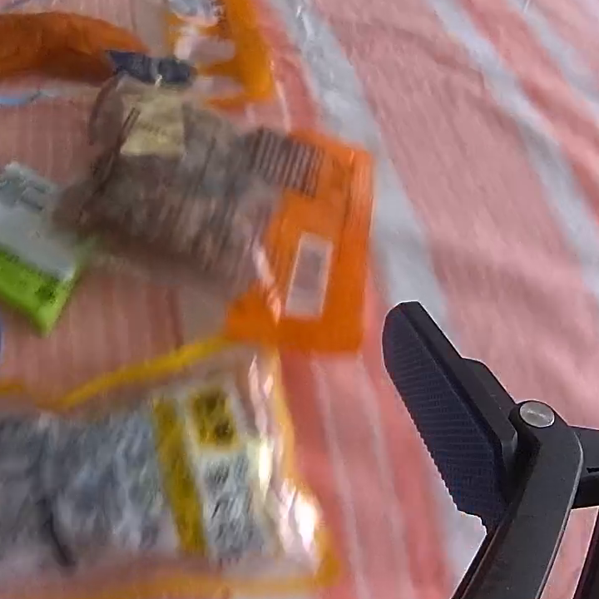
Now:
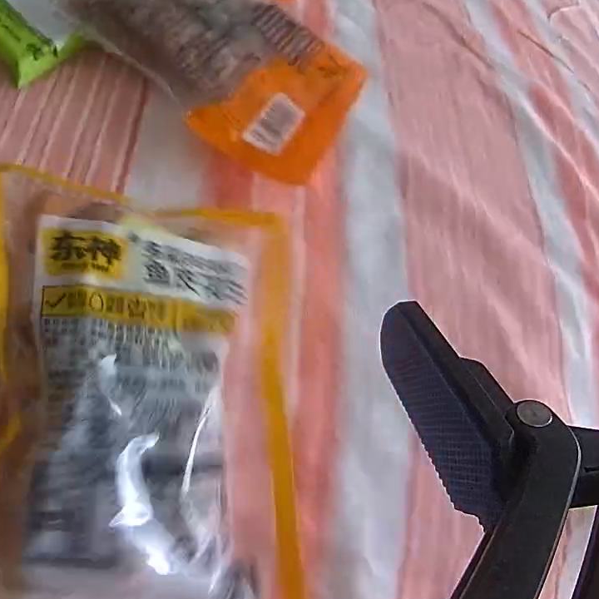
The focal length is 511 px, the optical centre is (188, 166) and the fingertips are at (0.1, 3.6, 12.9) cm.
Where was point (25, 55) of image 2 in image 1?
[39, 303]
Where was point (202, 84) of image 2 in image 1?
[230, 271]
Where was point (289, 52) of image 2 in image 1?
[296, 180]
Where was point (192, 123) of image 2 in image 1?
[235, 324]
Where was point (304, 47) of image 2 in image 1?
[307, 163]
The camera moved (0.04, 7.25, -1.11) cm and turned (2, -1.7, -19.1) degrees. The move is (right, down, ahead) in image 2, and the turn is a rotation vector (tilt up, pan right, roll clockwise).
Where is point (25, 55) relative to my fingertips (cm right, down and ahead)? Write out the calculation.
Match in image 1: (39, 303)
Lens distortion: small
Corrected for the turn = (39, 303) rotated by (-2, 1.7, 19.1) degrees = (15, 267)
Disparity in y = 267 − 55 = 212 px
Pixels from centre = 267 − 166 = 101 px
Depth = (focal length × move down − pixels from centre × move ahead) / disparity = (511 × 7.25 − 101 × (-1.11)) / 212 = (3704.75 − (-112.11)) / 212 = 3816.86 / 212 = 18.0 cm
Right of the camera ≈ -6.1 cm
Down from the camera ≈ -4.1 cm
Offset = (right, down, depth) − fingertips = (-6.1, -4.1, 18.0) − (0.1, 3.6, 12.9) = (-6.2, -7.7, 5.1) cm
If I closed now, would that point be between the fingertips? no
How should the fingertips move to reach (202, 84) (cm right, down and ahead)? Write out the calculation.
Match in image 1: (230, 271)
Lens distortion: small
Corrected for the turn = (230, 271) rotated by (-2, 1.7, 19.1) degrees = (205, 300)
Disparity in y = 300 − 84 = 216 px
Pixels from centre = 300 − 166 = 134 px
Depth = (focal length × move down − pixels from centre × move ahead) / disparity = (511 × 7.25 − 134 × (-1.11)) / 216 = (3704.75 − (-148.74)) / 216 = 3853.49 / 216 = 17.8 cm
Right of the camera = (x − centre x) × depth / focal length = (202 − 188) × 17.8 / 511 = 0.5 cm
Down from the camera = (y − centre y) × depth / focal length = (84 − 166) × 17.8 / 511 = -2.9 cm
Offset = (right, down, depth) − fingertips = (0.5, -2.9, 17.8) − (0.1, 3.6, 12.9) = (0.4, -6.5, 4.9) cm
If I closed now, would that point be between the fingertips? no
